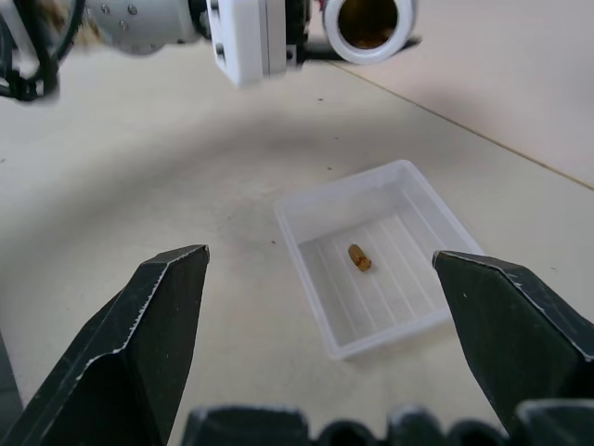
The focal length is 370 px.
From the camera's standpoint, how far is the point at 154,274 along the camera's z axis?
0.073 metres

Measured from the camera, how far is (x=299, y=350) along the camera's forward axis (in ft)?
0.762

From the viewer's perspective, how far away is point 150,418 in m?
0.063

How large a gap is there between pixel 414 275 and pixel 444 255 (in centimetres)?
16.2

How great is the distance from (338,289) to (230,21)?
0.175m

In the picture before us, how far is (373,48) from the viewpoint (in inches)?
7.41

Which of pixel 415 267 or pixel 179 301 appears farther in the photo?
pixel 415 267

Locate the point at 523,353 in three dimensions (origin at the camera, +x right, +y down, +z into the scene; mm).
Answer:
(43, 24, 67)

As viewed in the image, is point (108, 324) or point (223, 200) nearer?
point (108, 324)

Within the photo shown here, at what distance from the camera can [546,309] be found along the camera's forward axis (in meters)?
0.064

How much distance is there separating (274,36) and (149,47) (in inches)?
4.62

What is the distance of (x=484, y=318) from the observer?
0.079 metres

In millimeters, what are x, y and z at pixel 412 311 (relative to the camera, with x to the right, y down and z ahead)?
(77, 57, 235)

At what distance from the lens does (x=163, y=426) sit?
0.224 ft

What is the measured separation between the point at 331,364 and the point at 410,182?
0.151 metres

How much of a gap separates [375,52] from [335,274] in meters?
0.146

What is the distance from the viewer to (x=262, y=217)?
0.992ft

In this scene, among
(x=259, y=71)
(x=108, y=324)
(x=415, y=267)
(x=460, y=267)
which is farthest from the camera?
(x=415, y=267)

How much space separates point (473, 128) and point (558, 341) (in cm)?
32.1

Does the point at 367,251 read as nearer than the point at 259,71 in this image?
No

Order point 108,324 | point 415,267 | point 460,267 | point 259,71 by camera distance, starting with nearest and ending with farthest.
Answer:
point 108,324, point 460,267, point 259,71, point 415,267

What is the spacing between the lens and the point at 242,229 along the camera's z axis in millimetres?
298

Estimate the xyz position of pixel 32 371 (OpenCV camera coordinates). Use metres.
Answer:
(-0.173, 0.098, 0.241)
